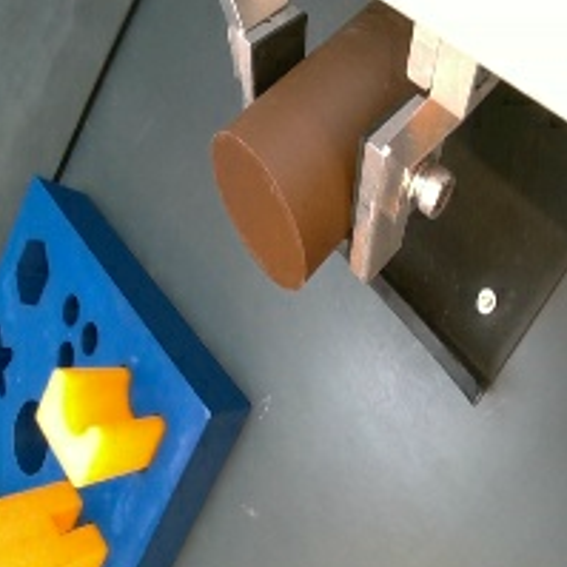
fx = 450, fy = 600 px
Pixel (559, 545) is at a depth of 0.23 meters.
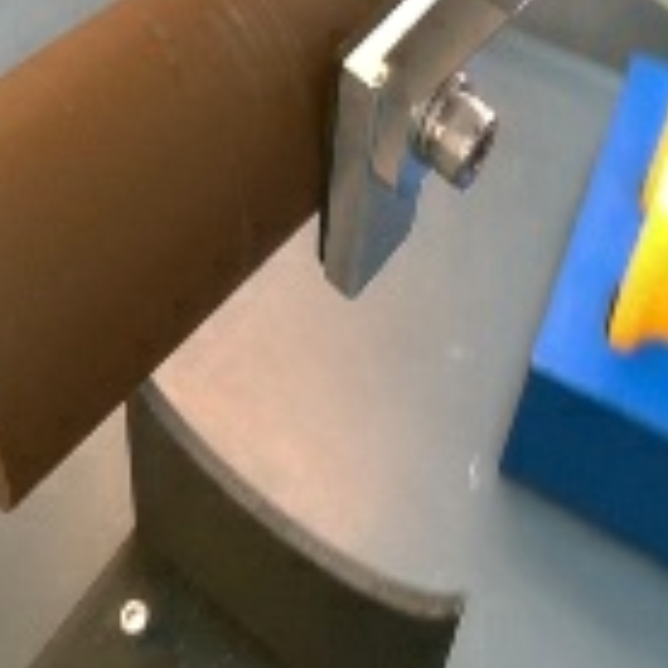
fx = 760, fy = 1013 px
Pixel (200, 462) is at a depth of 0.25 meters.
